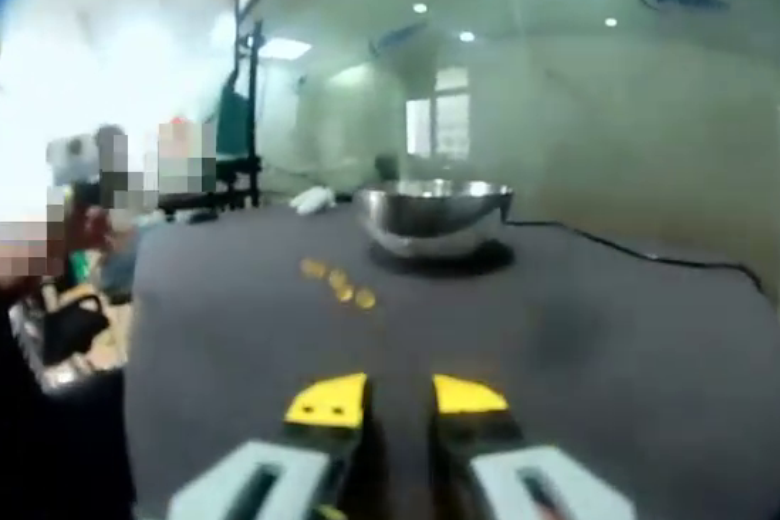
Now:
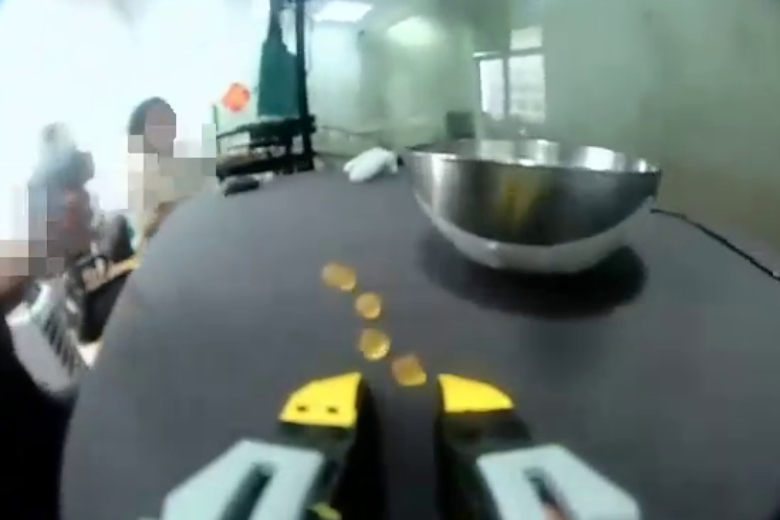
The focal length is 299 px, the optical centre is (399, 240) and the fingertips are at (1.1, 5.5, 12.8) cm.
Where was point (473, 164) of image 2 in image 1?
[397, 197]
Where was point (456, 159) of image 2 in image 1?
[388, 196]
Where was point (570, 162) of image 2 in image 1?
[460, 192]
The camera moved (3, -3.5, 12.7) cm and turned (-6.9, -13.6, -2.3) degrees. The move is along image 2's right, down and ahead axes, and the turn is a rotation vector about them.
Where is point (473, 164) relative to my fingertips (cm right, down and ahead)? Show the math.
Same point in image 1: (397, 197)
Lens distortion: small
Without the rotation = (397, 197) rotated by (6.9, 13.6, 2.3) degrees = (473, 159)
Disparity in y = 159 - 164 = -5 px, too small to triangulate
Depth by eye ~ 14.1 cm
Right of the camera ~ 3.7 cm
Down from the camera ~ -3.8 cm
From the fingertips = (right, down, depth) - fingertips = (3.7, -3.8, 14.1) - (1.1, 5.5, 12.8) = (2.6, -9.3, 1.3) cm
Between the fingers? no
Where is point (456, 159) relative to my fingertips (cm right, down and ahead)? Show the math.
Same point in image 1: (388, 196)
Lens distortion: small
Without the rotation = (388, 196) rotated by (6.9, 13.6, 2.3) degrees = (463, 158)
Disparity in x = 463 - 456 = 7 px, too small to triangulate
Depth by eye ~ 14.6 cm
Right of the camera ~ 2.9 cm
Down from the camera ~ -4.1 cm
From the fingertips = (right, down, depth) - fingertips = (2.9, -4.1, 14.6) - (1.1, 5.5, 12.8) = (1.8, -9.6, 1.8) cm
Between the fingers? no
